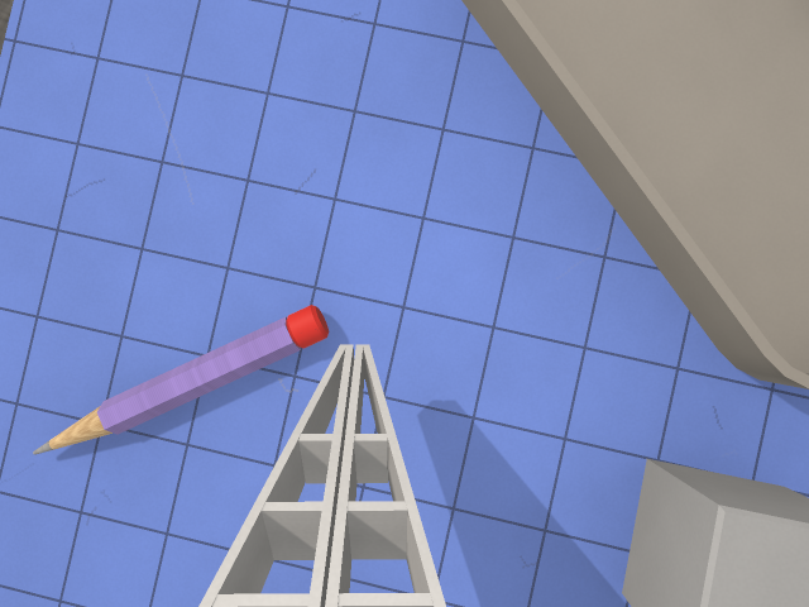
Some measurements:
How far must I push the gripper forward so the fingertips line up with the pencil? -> 0.012 m.
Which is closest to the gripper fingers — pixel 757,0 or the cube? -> The cube.
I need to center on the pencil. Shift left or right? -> Left.
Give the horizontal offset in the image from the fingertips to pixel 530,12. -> Right: 0.047 m.
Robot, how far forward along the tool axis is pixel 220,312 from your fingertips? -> 0.030 m.
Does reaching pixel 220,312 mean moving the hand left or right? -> Left.
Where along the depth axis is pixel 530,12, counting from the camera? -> 0.146 m.
